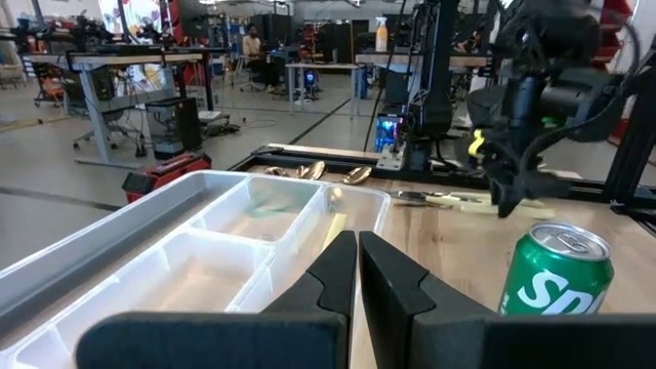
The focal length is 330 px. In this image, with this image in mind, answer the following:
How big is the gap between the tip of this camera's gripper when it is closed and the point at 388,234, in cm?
39.7

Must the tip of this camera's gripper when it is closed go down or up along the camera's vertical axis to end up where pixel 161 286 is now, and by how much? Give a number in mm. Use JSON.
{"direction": "down", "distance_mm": 88}

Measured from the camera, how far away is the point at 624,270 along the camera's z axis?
1.371 ft

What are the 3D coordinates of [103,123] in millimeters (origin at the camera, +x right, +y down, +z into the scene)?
(-2226, -627, 3223)

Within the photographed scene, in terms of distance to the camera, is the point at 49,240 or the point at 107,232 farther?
the point at 49,240

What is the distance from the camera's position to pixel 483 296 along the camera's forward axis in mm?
371

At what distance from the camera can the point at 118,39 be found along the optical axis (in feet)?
11.209

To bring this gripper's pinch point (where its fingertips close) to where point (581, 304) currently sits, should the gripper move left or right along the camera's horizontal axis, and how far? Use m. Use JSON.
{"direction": "right", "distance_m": 0.164}

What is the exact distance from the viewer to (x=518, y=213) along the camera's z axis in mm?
563

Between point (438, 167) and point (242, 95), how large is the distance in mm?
5357

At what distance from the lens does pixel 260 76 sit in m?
5.584

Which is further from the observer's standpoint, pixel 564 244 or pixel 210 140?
pixel 210 140

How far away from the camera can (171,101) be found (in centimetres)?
328.6

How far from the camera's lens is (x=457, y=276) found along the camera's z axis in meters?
0.406

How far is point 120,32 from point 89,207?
7.313 ft

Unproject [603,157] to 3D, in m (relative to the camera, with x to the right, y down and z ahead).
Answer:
(2.735, -0.303, 3.292)

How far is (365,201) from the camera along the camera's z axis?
49.7 centimetres

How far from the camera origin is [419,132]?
0.653 meters

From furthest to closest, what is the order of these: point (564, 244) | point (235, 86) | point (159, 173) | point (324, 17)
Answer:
point (235, 86) → point (324, 17) → point (159, 173) → point (564, 244)

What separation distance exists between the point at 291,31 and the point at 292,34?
4.6 centimetres

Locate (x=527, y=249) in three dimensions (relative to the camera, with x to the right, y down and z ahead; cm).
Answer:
(14.9, 4.7, 24.9)

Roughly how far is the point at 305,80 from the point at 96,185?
347.4 centimetres

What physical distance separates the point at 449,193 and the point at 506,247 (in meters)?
0.188

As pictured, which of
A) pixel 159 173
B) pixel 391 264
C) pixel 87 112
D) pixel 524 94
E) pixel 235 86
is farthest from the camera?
pixel 235 86

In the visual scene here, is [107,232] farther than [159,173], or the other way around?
[159,173]

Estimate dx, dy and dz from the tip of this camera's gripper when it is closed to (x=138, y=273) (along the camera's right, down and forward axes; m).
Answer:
(-0.202, 0.067, 0.220)

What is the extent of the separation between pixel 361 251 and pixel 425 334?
1.55 inches
